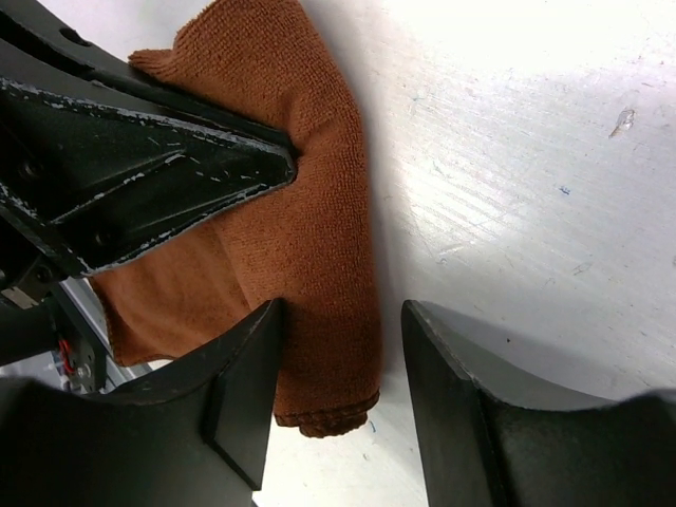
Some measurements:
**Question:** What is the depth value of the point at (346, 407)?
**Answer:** about 148 mm

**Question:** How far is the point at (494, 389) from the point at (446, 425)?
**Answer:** about 18 mm

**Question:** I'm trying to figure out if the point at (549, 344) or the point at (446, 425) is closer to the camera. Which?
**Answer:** the point at (446, 425)

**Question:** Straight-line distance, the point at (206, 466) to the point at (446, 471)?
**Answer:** about 48 mm

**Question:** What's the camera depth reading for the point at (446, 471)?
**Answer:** about 86 mm

